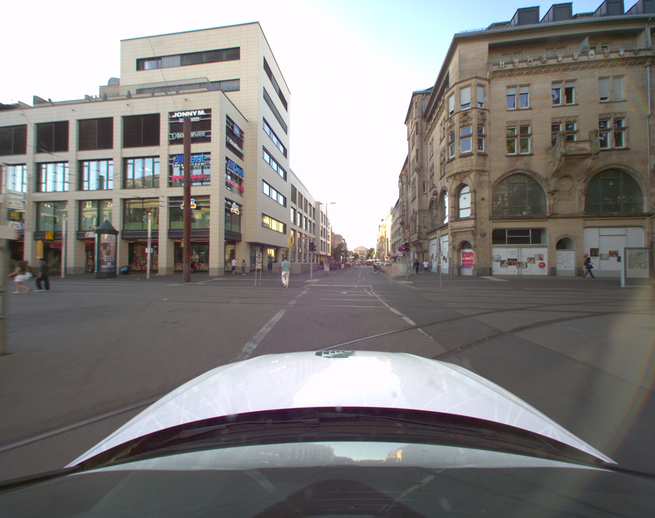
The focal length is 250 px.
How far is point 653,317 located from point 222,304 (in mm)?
13938

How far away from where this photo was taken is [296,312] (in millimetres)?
7830

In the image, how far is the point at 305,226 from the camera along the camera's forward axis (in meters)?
62.4

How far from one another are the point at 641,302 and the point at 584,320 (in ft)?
21.6

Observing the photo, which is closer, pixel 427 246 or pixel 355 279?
pixel 355 279

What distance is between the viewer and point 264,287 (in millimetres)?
15110

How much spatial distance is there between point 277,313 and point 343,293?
5.60 metres

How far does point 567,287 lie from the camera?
15.7 meters

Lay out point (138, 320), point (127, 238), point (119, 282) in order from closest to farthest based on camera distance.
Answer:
point (138, 320)
point (119, 282)
point (127, 238)

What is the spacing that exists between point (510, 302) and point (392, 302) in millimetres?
4747

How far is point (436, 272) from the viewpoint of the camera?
29.8 meters

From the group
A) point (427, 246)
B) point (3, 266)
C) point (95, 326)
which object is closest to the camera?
point (3, 266)

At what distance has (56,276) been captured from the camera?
2424 cm

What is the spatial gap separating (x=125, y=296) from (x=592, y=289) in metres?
25.4

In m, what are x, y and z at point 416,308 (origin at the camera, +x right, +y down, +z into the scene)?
(2.97, 1.76, 8.64)

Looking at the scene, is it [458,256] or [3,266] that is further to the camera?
[458,256]

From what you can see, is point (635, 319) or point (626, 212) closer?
point (635, 319)

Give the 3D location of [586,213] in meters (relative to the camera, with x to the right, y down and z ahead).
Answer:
(21.21, -3.65, 20.42)

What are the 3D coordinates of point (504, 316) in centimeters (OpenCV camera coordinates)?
(515, 173, 733)

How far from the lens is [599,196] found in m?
20.3

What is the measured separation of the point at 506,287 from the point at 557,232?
976 centimetres

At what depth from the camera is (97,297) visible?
11064 millimetres

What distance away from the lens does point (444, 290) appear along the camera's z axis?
561 inches
